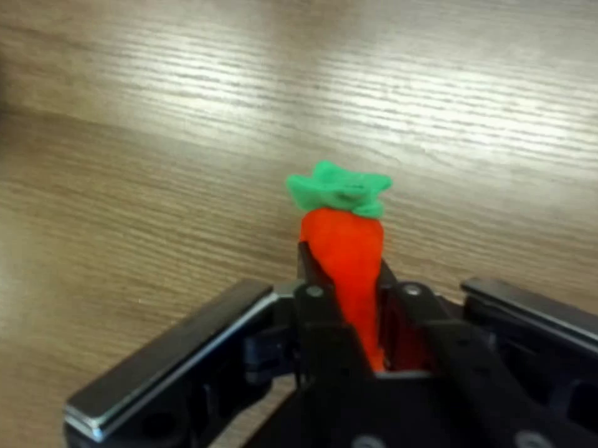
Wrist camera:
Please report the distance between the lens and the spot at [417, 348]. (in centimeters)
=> 10.6cm.
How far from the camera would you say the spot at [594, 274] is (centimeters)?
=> 23.6cm.
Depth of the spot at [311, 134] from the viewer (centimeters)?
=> 24.1cm.
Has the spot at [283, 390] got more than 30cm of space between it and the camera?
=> No.
